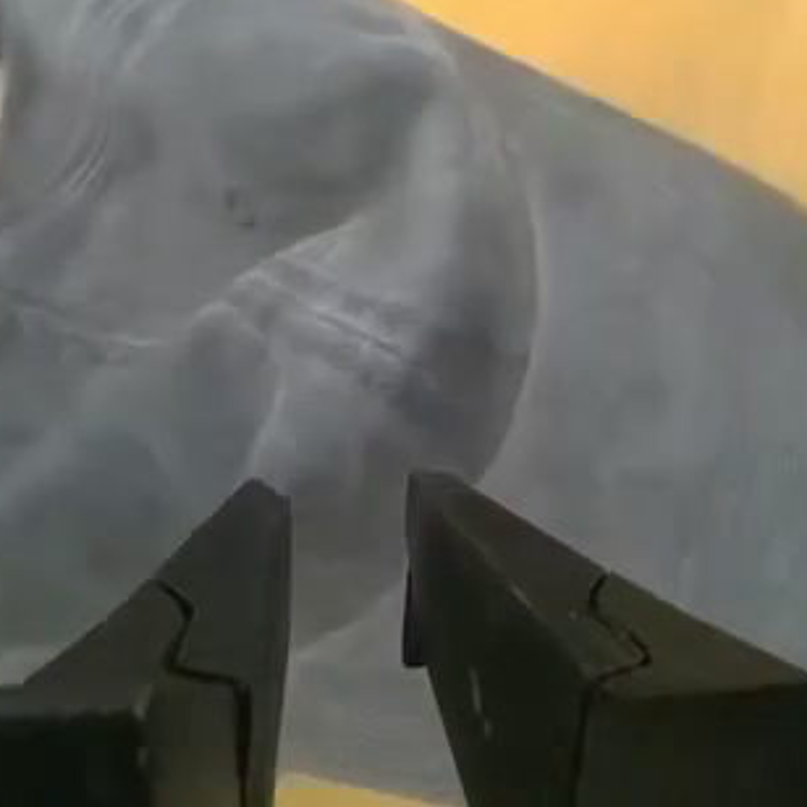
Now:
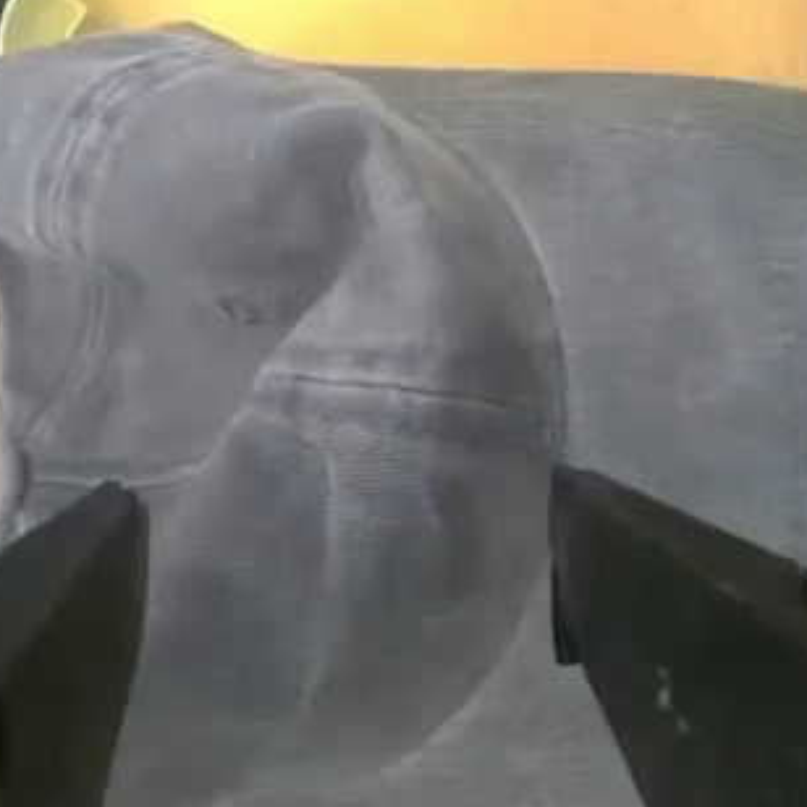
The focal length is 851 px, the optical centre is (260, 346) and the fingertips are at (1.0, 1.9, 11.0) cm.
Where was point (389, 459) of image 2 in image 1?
[338, 405]
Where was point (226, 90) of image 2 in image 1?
out of view
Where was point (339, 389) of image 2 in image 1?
[318, 322]
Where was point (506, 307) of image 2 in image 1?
[496, 307]
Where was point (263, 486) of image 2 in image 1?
[213, 385]
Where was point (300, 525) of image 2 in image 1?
[231, 434]
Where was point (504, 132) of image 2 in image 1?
[553, 145]
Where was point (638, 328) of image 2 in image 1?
[602, 374]
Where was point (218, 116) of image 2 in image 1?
[302, 12]
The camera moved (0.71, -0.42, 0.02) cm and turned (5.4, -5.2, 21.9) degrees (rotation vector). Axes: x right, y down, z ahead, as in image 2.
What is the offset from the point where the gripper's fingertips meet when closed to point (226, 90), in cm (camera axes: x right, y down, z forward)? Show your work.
In image 1: out of view, so can't triangulate
Depth by eye ≈ 13.1 cm
Right of the camera = (x − centre x) × depth ÷ focal length = (226 − 260) × 13.1 ÷ 851 = -0.5 cm
Down from the camera = (y − centre y) × depth ÷ focal length = (90 − 346) × 13.1 ÷ 851 = -3.9 cm
From the fingertips = (right, down, depth) − fingertips = (-0.5, -3.9, 13.1) − (1.0, 1.9, 11.0) = (-1.5, -5.8, 2.1) cm
Between the fingers? no
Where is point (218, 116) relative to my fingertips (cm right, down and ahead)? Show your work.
In image 1: (302, 12)
Lens distortion: small
Corrected for the turn = (302, 12) rotated by (-5.4, 5.2, -21.9) degrees = (266, 93)
Parallax in x = 266 − 218 = 48 px
Pixels from centre = 266 − 260 = 6 px
Depth = (focal length × move right − pixels from centre × move ahead) ÷ parallax = (851 × 0.71 − 6 × 0.02) ÷ 48 = (604.21 − 0.12) ÷ 48 = 604.09 ÷ 48 = 12.6 cm
Right of the camera = (x − centre x) × depth ÷ focal length = (218 − 260) × 12.6 ÷ 851 = -0.6 cm
Down from the camera = (y − centre y) × depth ÷ focal length = (116 − 346) × 12.6 ÷ 851 = -3.4 cm
From the fingertips = (right, down, depth) − fingertips = (-0.6, -3.4, 12.6) − (1.0, 1.9, 11.0) = (-1.6, -5.3, 1.6) cm
Between the fingers? no
